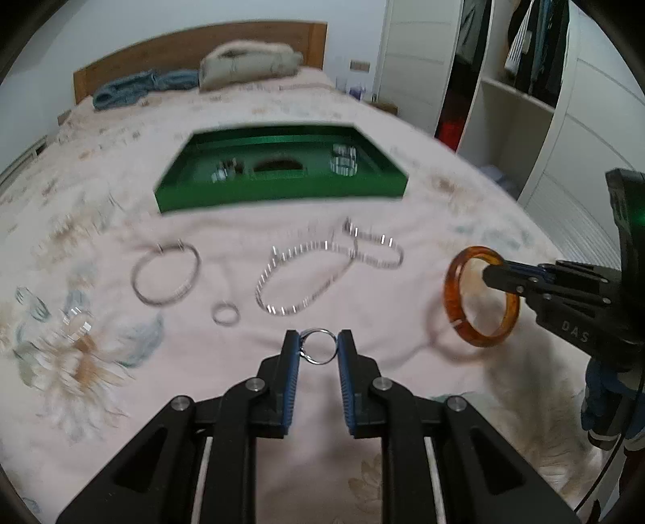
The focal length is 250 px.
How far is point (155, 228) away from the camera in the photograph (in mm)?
218

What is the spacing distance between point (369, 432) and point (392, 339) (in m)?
0.111

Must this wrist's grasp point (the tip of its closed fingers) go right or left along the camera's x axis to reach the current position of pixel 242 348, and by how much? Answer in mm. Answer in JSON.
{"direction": "left", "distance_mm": 50}

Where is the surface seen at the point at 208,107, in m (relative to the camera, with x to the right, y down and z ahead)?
(-0.373, -0.548, 0.635)

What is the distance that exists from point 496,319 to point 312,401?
0.169 metres

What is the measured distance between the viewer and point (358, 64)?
4.591ft

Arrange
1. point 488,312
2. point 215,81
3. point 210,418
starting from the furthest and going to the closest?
point 215,81 → point 488,312 → point 210,418

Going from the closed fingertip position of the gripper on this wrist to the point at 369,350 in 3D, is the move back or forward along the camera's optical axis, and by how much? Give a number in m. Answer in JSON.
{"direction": "forward", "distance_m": 0.031}

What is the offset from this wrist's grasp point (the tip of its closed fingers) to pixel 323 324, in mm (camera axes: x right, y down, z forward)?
(3, 2, 42)

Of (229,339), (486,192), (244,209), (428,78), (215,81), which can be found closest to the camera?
(229,339)

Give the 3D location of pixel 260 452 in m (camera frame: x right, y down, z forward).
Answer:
(-0.034, 0.102, 0.110)

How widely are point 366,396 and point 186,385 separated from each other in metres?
0.118

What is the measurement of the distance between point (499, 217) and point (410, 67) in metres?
1.572

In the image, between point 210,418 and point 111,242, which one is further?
point 111,242

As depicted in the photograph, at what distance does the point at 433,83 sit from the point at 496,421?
5.357 feet

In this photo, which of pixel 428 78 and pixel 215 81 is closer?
pixel 215 81

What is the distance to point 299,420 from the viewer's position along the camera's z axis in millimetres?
127

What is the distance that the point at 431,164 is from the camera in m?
0.387

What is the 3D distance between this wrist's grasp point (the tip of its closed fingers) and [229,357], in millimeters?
64

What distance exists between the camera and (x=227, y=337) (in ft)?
0.511

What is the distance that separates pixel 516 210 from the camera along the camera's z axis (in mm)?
333

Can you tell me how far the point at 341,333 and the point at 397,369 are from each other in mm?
69

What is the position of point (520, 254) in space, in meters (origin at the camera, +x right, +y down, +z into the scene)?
(0.261, -0.022, 0.243)

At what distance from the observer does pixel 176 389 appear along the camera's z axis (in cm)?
12.6

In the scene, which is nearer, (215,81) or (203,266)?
(203,266)

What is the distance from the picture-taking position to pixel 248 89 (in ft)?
3.002

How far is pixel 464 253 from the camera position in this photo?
150 millimetres
